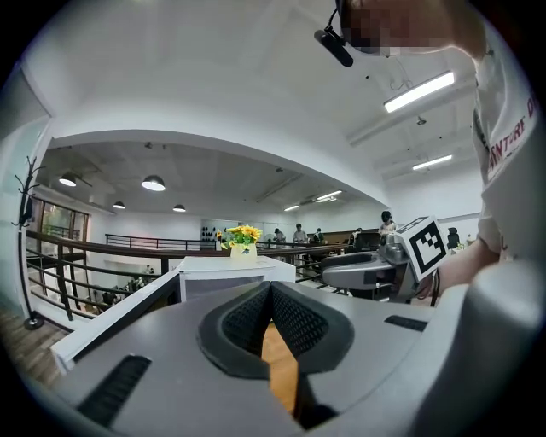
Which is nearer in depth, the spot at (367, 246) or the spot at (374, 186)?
spot at (367, 246)

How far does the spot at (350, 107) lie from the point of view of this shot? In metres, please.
1.876

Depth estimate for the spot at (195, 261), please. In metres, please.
0.458

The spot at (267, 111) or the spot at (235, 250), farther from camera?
spot at (267, 111)

